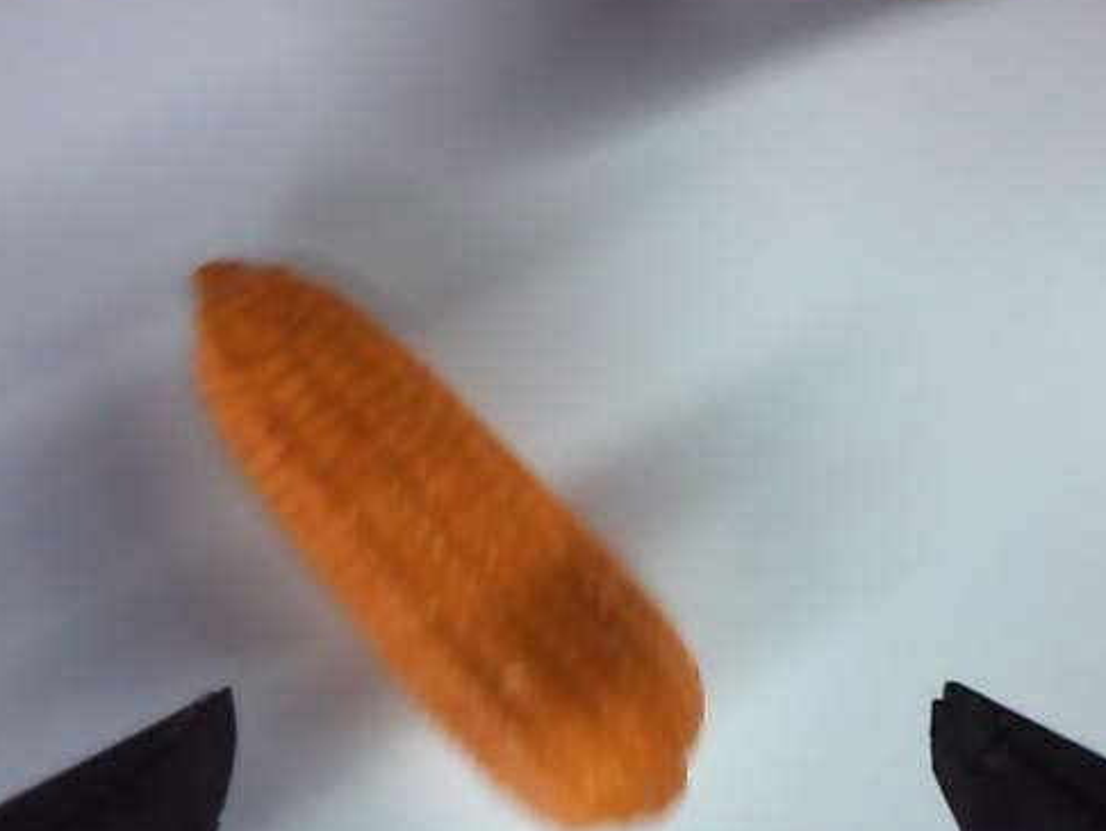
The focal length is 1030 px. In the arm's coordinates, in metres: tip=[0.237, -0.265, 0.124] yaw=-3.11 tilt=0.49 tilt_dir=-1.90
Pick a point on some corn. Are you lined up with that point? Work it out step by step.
Corn: pixel (449, 547)
Going straight down, the gripper lands at: (537, 695)
Gap right in the image ~ -0.015 m
Gap up in the image ~ 0.025 m
Image right, in the arm's axes = (cos(yaw), sin(yaw)) = (cos(-3.11), sin(-3.11)) = (-1.000, -0.032)
Image up, in the arm's axes = (-sin(yaw), cos(yaw)) = (0.032, -1.000)
Move = gap right * image right + gap up * image up = -0.015 * (-1.000, -0.032) + 0.025 * (0.032, -1.000) = (0.016, -0.025) m
Target = tip + move = (0.237, -0.265) + (0.016, -0.025) = (0.253, -0.290) m
Distance to move = sqrt(0.016**2 + (-0.025)**2) = 0.030 m
Lined up (within 0.02 m)? 0.030 >= 0.02, so no
